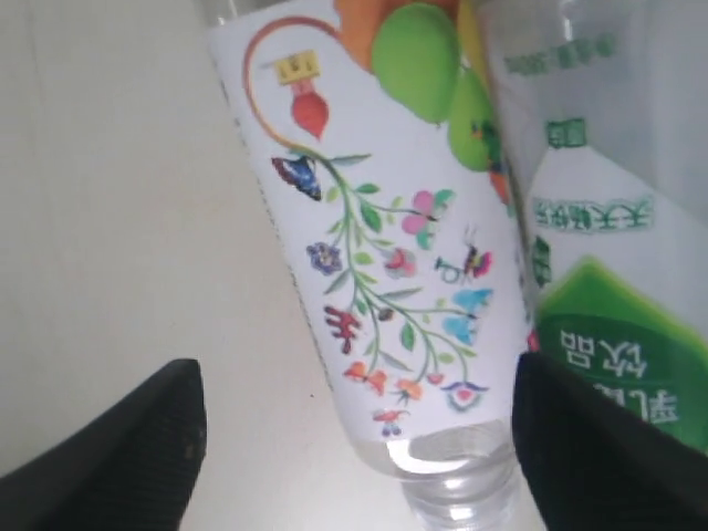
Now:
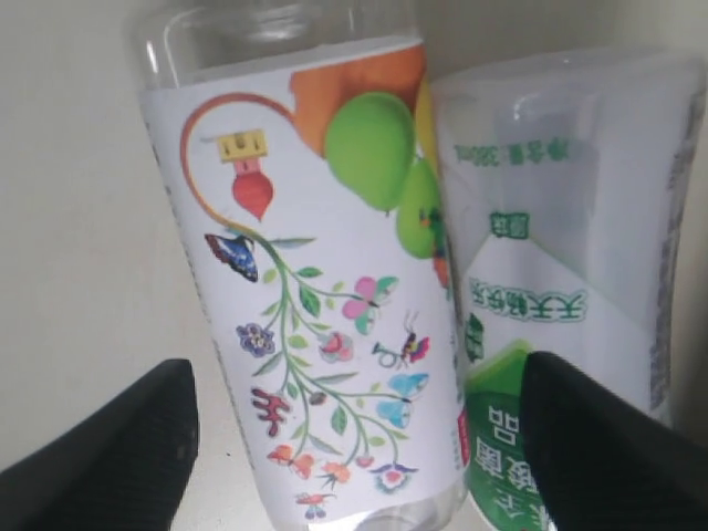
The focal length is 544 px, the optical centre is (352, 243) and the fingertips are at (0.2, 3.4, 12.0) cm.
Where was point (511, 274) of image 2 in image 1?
[573, 187]
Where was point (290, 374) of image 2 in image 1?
[358, 291]
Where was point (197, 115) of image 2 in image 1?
[255, 43]
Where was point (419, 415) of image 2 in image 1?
[486, 332]
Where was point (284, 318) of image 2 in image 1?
[349, 235]
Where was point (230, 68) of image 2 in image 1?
out of view
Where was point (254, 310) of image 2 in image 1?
[321, 229]
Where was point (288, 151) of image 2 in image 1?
[338, 69]
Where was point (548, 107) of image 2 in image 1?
[592, 3]
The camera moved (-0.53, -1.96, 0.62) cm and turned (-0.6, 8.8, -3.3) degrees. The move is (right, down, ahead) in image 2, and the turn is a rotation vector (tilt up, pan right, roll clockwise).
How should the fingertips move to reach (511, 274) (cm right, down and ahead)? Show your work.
Match in image 1: (573, 187)
Lens distortion: small
Corrected for the turn = (573, 187) rotated by (0.6, -8.8, 3.3) degrees = (484, 194)
Shift in y = 194 − 274 = -80 px
Pixels from centre = 194 − 243 = -49 px
Depth = (focal length × move down − pixels from centre × move ahead) / shift = (544 × (-1.96) − (-49) × 0.62) / (-80) = (-1066.24 − (-30.38)) / (-80) = -1035.86 / (-80) = 12.9 cm
Right of the camera = (x − centre x) × depth / focal length = (511 − 352) × 12.9 / 544 = 3.8 cm
Down from the camera = (y − centre y) × depth / focal length = (274 − 243) × 12.9 / 544 = 0.7 cm
From the fingertips = (right, down, depth) − fingertips = (3.8, 0.7, 12.9) − (0.2, 3.4, 12.0) = (3.6, -2.7, 0.9) cm
Is that point where the fingertips would close? no
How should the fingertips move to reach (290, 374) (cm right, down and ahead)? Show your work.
Match in image 1: (358, 291)
Lens distortion: small
Corrected for the turn = (358, 291) rotated by (0.6, -8.8, 3.3) degrees = (271, 284)
Shift in y = 284 − 374 = -90 px
Pixels from centre = 284 − 243 = 41 px
Depth = (focal length × move down − pixels from centre × move ahead) / shift = (544 × (-1.96) − 41 × 0.62) / (-90) = (-1066.24 − 25.42) / (-90) = -1091.66 / (-90) = 12.1 cm
Right of the camera = (x − centre x) × depth / focal length = (290 − 352) × 12.1 / 544 = -1.4 cm
Down from the camera = (y − centre y) × depth / focal length = (374 − 243) × 12.1 / 544 = 2.9 cm
From the fingertips = (right, down, depth) − fingertips = (-1.4, 2.9, 12.1) − (0.2, 3.4, 12.0) = (-1.6, -0.5, 0.1) cm
Is that point where the fingertips would close? yes
